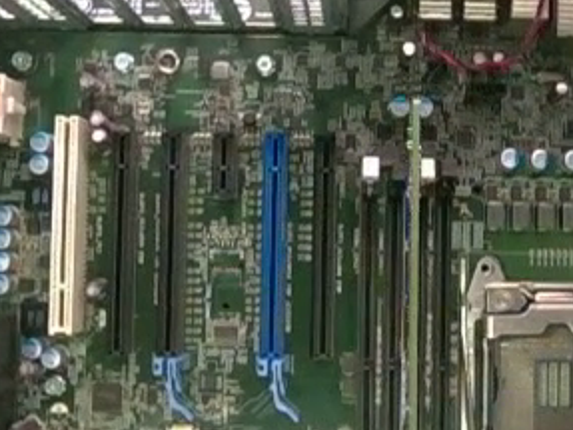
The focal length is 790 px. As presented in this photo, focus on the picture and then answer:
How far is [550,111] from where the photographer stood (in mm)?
320

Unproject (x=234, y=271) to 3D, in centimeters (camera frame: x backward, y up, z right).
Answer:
(-32.7, -2.3, -2.1)

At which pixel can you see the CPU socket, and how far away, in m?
[554,381], 0.312 m

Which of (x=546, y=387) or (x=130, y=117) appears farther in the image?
(x=130, y=117)

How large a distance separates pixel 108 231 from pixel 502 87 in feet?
0.563

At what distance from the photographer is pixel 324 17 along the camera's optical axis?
0.303m

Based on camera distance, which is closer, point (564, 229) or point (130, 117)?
point (564, 229)

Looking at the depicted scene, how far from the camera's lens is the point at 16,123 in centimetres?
32.8

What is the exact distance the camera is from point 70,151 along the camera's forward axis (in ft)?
1.048

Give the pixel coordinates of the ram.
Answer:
[416, 311]

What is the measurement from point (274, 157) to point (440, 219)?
72 mm

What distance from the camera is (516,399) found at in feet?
1.026

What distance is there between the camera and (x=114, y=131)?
327 mm

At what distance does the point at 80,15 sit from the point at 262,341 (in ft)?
0.481

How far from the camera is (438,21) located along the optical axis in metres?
0.316

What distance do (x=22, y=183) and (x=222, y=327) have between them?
10.1 centimetres

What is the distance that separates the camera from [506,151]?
1.025 feet

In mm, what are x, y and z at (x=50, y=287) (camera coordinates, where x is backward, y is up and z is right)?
(-317, -28, -91)
